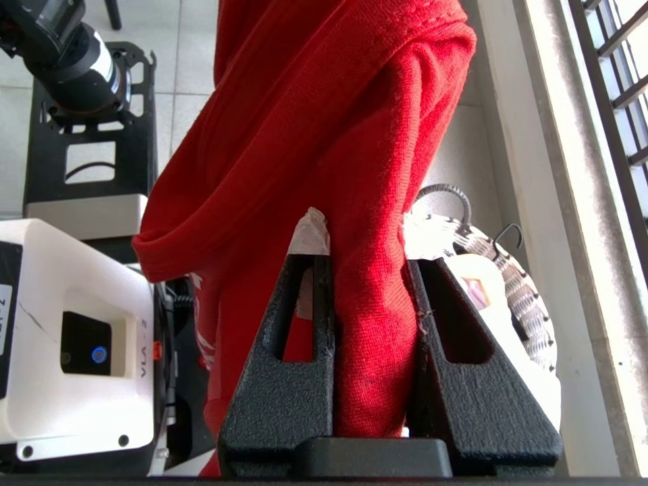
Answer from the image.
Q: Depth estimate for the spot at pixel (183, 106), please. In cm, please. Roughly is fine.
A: 116
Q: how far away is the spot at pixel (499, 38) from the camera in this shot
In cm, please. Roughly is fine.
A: 115
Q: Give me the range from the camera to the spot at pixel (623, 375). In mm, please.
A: 761
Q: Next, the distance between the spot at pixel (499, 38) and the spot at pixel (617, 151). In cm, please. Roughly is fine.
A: 48
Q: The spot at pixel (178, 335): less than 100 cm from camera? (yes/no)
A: Yes
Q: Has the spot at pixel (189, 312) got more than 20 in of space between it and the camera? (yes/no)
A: Yes
